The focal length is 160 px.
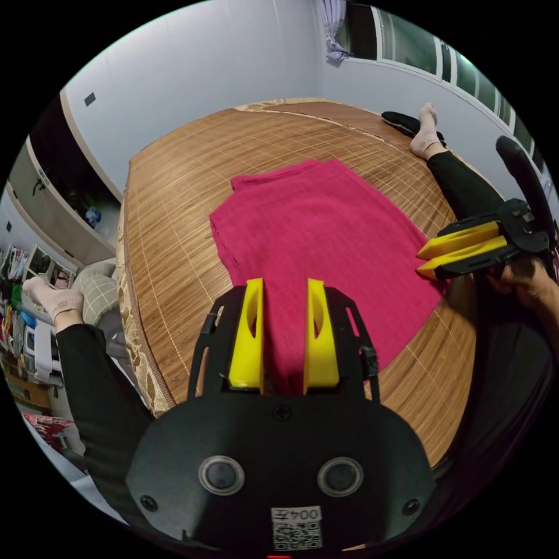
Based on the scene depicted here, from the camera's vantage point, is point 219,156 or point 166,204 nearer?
point 166,204

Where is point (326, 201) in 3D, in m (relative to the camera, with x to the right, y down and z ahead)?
(0.075, -0.138, 0.247)

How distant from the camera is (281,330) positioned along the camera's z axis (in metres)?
0.176

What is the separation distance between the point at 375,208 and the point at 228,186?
0.304 m

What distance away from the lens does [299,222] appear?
0.233 metres

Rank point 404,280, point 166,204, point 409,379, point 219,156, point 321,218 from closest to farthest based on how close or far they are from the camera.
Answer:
point 409,379
point 404,280
point 321,218
point 166,204
point 219,156

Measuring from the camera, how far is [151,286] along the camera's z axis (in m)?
0.223

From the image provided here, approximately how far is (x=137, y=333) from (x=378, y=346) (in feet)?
1.130

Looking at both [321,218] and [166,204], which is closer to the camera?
[321,218]

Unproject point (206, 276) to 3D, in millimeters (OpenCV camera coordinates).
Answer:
(-110, -13, 226)

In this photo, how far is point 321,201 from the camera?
0.247 m

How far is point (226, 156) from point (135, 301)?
1.516 feet

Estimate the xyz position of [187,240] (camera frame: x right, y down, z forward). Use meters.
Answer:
(-0.167, -0.078, 0.258)

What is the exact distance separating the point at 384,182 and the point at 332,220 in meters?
0.230

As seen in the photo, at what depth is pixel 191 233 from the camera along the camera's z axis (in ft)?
0.866

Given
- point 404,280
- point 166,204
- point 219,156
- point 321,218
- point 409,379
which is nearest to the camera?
point 409,379

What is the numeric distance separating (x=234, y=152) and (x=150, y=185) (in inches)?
12.00

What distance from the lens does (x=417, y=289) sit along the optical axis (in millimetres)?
185

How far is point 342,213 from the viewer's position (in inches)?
9.35

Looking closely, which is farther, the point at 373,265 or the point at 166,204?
the point at 166,204

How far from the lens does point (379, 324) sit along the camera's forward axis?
17.3 centimetres

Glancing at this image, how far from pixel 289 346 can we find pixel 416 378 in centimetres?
18.0

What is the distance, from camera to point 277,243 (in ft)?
0.719
